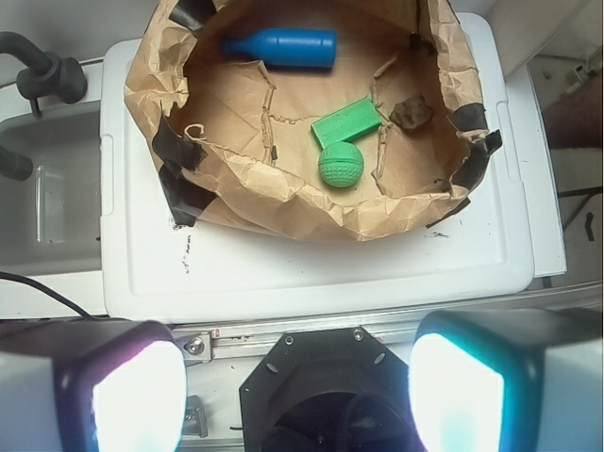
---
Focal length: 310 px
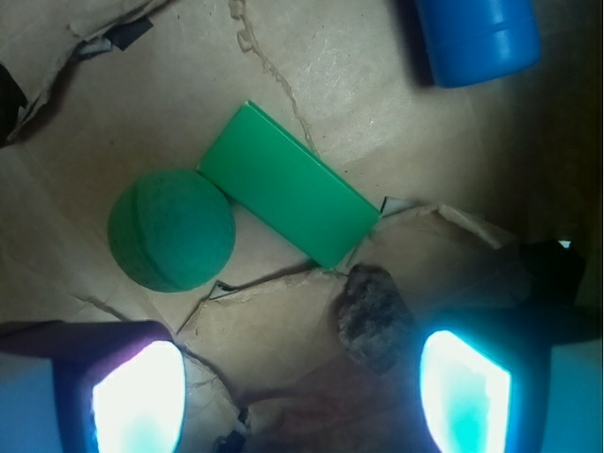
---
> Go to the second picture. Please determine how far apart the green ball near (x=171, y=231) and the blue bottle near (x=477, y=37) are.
It's about 10 cm.
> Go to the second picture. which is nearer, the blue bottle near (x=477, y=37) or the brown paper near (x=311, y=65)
The blue bottle is the nearer one.
